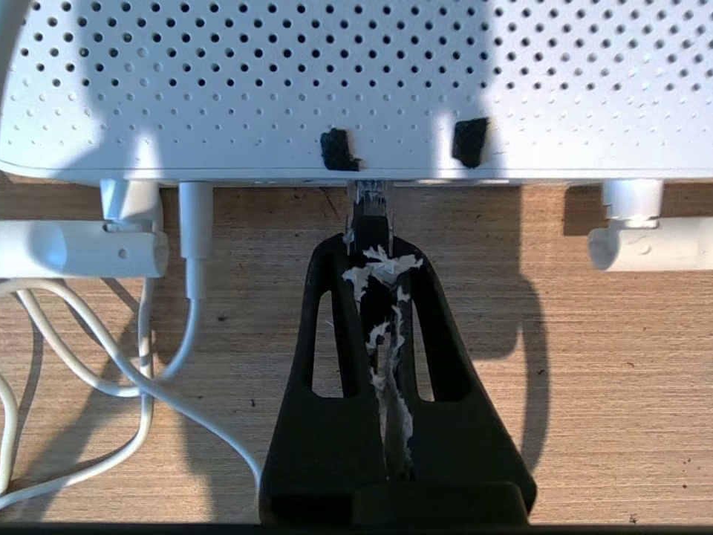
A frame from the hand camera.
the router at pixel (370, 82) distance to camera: 104 mm
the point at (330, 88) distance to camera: 103 mm
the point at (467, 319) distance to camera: 152 mm
